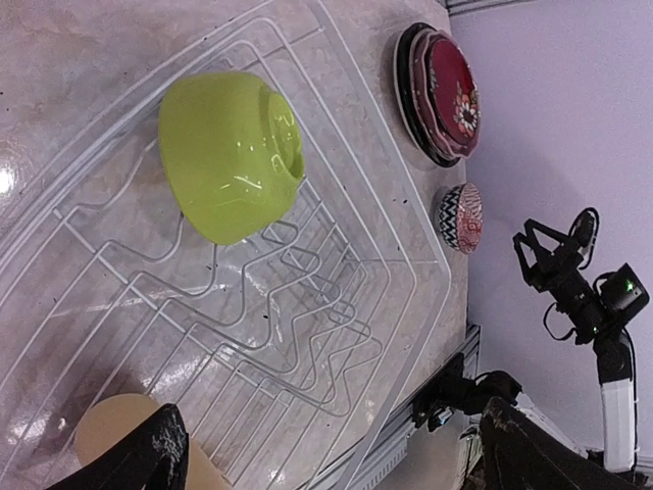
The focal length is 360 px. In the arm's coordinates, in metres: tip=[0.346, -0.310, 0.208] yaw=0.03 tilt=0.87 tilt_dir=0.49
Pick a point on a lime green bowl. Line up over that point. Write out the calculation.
Lime green bowl: at (230, 140)
Spot straight below the gripper: (126, 299)
Error right in the image ≈ 0.029 m
Error up in the image ≈ 0.094 m
Image right, in the arm's axes = (cos(yaw), sin(yaw)) = (cos(0.03), sin(0.03)) = (1.000, 0.030)
Image up, in the arm's axes = (-sin(yaw), cos(yaw)) = (-0.030, 1.000)
Move = error right * image right + error up * image up = 0.029 * (1.000, 0.030) + 0.094 * (-0.030, 1.000) = (0.026, 0.095) m
Target = tip + move = (0.346, -0.310) + (0.026, 0.095) = (0.372, -0.215) m
Length of the move = sqrt(0.026^2 + 0.095^2) = 0.098 m
Lined up already (within 0.02 m)? 0.098 >= 0.02, so no
